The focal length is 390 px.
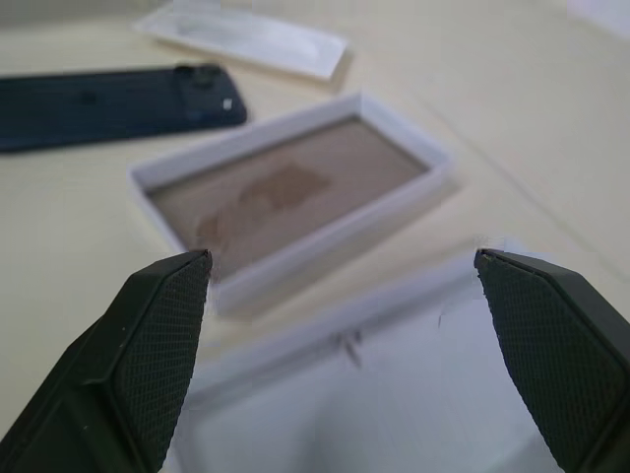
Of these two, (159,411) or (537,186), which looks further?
(537,186)

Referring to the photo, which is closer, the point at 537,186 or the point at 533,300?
the point at 533,300

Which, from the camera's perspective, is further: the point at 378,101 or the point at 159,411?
the point at 378,101

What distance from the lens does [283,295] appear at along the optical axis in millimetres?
183

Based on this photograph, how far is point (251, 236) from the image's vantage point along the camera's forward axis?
0.203 m

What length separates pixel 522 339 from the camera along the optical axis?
0.266 feet

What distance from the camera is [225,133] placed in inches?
10.32

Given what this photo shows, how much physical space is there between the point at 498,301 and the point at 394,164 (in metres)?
0.173

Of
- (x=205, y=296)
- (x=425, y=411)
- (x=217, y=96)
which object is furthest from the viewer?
(x=217, y=96)

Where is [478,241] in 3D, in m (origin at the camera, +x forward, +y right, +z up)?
(0.217, 0.095, -0.003)

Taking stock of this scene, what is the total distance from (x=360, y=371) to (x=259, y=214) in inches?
3.92

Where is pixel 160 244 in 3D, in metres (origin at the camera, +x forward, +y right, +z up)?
(0.194, -0.074, -0.004)

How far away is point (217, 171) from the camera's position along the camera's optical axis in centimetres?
23.4

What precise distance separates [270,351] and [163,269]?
0.309 ft

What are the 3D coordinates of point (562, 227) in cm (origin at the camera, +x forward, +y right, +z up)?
(23.3, 15.4, 0.5)

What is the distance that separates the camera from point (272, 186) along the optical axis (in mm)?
229

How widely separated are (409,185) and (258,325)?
0.123 metres

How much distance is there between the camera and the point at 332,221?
0.708 feet

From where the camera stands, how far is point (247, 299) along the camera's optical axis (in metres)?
0.179

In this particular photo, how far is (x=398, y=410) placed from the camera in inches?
5.96

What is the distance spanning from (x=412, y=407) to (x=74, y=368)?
13.1 centimetres

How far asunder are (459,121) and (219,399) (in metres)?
0.257

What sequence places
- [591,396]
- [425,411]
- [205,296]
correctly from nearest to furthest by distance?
[591,396]
[205,296]
[425,411]
